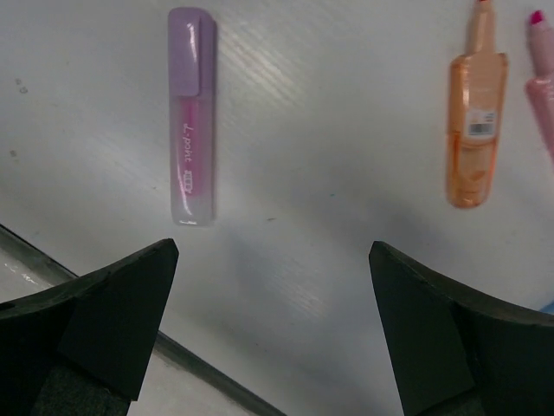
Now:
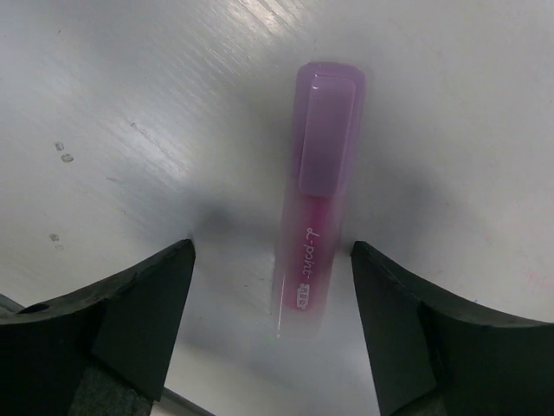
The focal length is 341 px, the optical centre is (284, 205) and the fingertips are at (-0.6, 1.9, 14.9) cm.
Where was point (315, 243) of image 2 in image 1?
[191, 135]
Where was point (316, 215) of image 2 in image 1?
[188, 113]
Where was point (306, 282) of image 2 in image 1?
[189, 168]
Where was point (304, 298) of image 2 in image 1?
[189, 183]
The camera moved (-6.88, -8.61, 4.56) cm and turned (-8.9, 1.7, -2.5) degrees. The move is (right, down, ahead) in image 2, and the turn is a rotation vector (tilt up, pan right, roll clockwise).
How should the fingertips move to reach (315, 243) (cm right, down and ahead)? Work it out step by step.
Match in image 1: (191, 135)
Lens distortion: small
With the camera's turn undone = (191, 135) rotated by (8.9, -1.7, 2.5) degrees = (180, 72)
Shift in y = 72 - 243 = -171 px
Pixels from centre = 72 - 205 = -133 px
Depth = (focal length * move down - pixels from centre * move ahead) / shift = (341 * (-8.61) - (-133) * 4.56) / (-171) = (-2936.01 - (-606.48)) / (-171) = -2329.53 / (-171) = 13.6 cm
Right of the camera = (x - centre x) * depth / focal length = (315 - 284) * 13.6 / 341 = 1.2 cm
Down from the camera = (y - centre y) * depth / focal length = (243 - 205) * 13.6 / 341 = 1.5 cm
Offset = (right, down, depth) - fingertips = (1.2, 1.5, 13.6) - (-0.6, 1.9, 14.9) = (1.8, -0.4, -1.3) cm
Would closing now pinch that exact spot? maybe
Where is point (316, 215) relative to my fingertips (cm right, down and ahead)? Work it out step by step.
Match in image 1: (188, 113)
Lens distortion: small
With the camera's turn undone = (188, 113) rotated by (8.9, -1.7, 2.5) degrees = (177, 47)
Shift in y = 47 - 215 = -168 px
Pixels from centre = 47 - 205 = -158 px
Depth = (focal length * move down - pixels from centre * move ahead) / shift = (341 * (-8.61) - (-158) * 4.56) / (-168) = (-2936.01 - (-720.48)) / (-168) = -2215.53 / (-168) = 13.2 cm
Right of the camera = (x - centre x) * depth / focal length = (316 - 284) * 13.2 / 341 = 1.2 cm
Down from the camera = (y - centre y) * depth / focal length = (215 - 205) * 13.2 / 341 = 0.4 cm
Offset = (right, down, depth) - fingertips = (1.2, 0.4, 13.2) - (-0.6, 1.9, 14.9) = (1.8, -1.5, -1.7) cm
Would closing now pinch that exact spot? no
